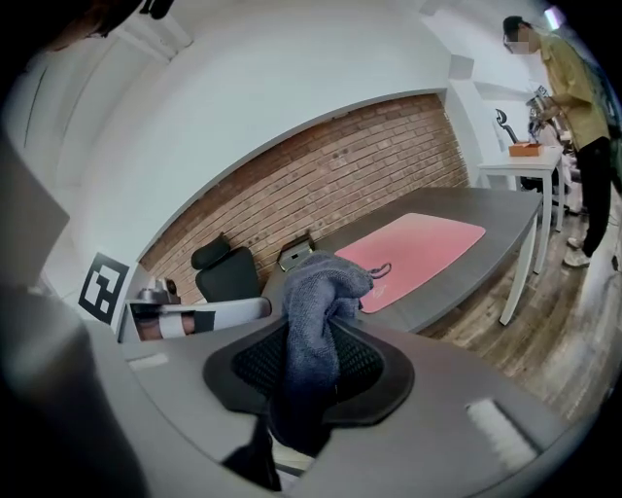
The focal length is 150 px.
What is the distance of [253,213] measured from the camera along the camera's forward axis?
0.947 meters

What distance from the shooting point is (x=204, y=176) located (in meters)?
0.736

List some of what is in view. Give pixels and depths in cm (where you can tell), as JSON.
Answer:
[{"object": "dark blue cloth", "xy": [317, 291], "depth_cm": 10.2}, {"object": "person", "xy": [575, 92]}]

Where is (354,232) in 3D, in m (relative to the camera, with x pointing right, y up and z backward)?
(0.238, 0.055, -0.786)

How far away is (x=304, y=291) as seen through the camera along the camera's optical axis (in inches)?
3.97

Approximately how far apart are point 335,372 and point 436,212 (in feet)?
2.315

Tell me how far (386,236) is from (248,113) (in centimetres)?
98.7

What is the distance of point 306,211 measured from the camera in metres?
0.951

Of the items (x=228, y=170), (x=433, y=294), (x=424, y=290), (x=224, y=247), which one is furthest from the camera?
(x=224, y=247)

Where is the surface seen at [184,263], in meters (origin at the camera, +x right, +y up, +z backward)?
(-1.106, -0.176, -1.041)

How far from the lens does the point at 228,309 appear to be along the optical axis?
11.8 cm

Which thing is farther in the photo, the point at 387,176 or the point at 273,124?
the point at 387,176

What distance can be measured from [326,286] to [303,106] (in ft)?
3.160

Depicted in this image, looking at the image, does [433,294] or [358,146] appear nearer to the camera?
[433,294]

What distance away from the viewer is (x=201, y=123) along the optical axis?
63.1 centimetres

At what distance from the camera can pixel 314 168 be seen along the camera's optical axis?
876 millimetres

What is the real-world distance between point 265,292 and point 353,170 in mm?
890

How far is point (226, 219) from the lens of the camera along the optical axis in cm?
95.3
